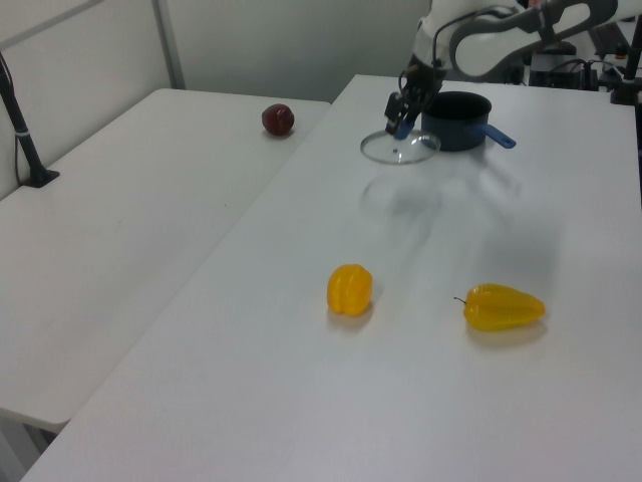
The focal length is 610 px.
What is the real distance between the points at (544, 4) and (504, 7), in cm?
11.5
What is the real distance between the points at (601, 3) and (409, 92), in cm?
38.2
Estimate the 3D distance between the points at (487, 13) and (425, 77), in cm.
17.3
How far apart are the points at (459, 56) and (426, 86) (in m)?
0.170
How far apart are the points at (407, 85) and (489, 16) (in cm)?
22.2
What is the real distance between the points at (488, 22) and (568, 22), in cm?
12.0
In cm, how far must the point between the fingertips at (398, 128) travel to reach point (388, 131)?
4.2
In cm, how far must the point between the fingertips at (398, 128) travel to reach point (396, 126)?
4.5
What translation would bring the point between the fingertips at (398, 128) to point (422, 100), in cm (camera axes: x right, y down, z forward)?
4.1, -4.4, -5.3
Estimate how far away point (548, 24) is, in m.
0.912
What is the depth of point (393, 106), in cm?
118.3
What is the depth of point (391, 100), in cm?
117.7
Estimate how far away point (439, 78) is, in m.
1.150
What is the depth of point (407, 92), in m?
1.178
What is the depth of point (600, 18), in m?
0.885
